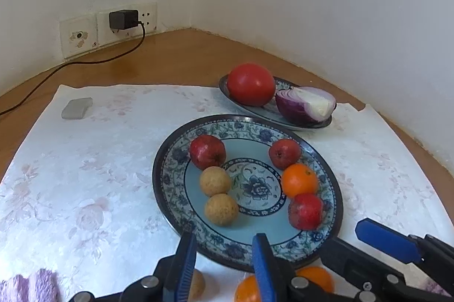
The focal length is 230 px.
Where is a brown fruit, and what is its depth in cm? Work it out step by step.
Position in the image: (214, 181)
Edge pixels: (199, 184), (229, 177)
Apparent size = √((229 - 199)² + (184 - 177)²) = 31 px
True size ≈ 2.4 cm
Depth = focal length × true size / apparent size = 230 × 2.4 / 31 = 17.8 cm
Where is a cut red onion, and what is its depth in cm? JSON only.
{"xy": [304, 106], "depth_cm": 24.3}
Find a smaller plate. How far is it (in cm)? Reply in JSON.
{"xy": [271, 111], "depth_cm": 30.0}
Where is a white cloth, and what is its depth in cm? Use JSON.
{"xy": [74, 208], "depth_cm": 16.1}
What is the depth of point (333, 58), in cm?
44.2
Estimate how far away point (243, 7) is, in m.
0.48
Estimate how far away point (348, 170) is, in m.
0.26
